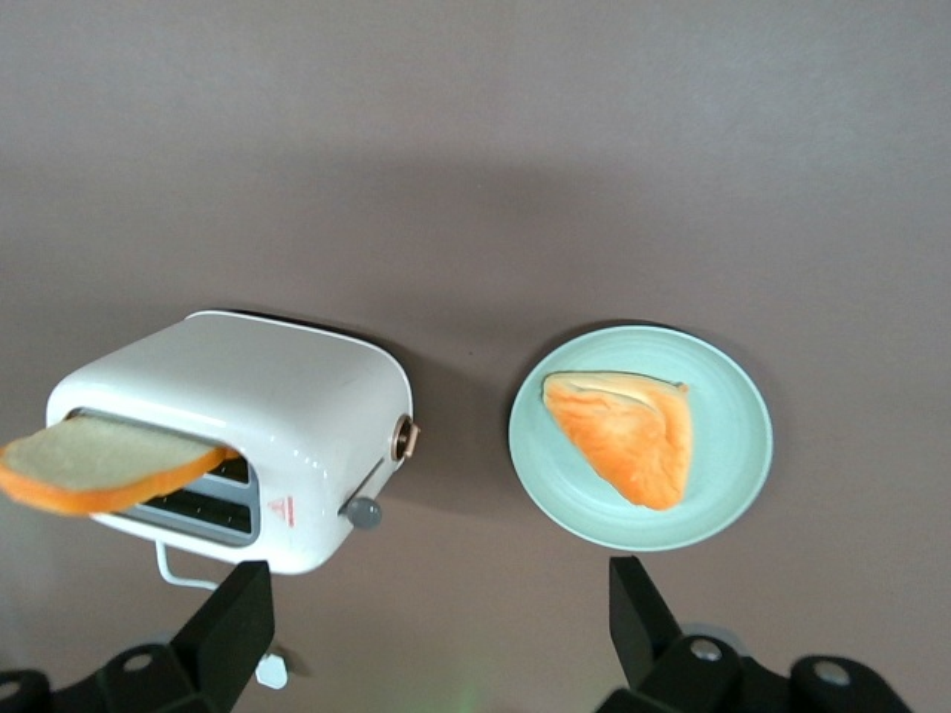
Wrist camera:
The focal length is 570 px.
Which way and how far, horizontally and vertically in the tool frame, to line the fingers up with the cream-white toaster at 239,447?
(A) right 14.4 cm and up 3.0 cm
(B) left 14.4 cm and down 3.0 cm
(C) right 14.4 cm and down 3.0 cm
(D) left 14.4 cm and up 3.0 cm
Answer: B
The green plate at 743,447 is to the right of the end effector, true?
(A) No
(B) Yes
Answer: B
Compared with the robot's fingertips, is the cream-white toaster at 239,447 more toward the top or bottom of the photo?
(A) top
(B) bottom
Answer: A
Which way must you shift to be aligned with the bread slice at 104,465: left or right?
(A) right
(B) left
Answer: B
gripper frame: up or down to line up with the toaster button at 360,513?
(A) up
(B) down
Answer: B
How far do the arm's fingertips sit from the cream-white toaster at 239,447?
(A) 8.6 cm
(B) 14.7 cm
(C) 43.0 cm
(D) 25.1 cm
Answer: D
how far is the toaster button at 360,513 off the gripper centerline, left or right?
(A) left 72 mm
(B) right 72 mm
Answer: A
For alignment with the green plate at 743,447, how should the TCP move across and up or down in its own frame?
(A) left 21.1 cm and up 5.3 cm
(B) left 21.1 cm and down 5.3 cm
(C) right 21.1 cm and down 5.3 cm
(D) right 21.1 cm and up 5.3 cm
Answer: C
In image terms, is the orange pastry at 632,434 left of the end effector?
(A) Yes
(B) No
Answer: B
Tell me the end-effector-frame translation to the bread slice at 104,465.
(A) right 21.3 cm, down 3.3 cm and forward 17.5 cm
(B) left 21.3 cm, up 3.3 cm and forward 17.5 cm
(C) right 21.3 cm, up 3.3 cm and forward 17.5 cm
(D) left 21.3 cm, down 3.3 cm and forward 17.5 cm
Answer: D
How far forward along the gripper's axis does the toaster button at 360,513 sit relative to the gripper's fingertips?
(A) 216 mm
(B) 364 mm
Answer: A
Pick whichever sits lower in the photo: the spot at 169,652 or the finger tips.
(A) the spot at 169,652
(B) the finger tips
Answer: A
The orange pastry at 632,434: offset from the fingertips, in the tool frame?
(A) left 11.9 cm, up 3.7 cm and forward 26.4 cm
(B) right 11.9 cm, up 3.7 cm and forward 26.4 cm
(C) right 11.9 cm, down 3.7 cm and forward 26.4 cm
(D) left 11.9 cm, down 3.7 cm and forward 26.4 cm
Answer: C
